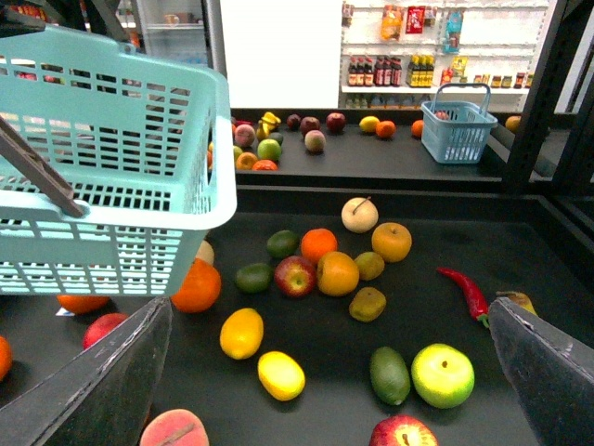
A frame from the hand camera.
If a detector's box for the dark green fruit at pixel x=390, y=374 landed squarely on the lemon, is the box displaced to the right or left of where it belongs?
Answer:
left
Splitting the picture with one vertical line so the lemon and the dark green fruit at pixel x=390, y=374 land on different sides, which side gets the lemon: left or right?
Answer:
left
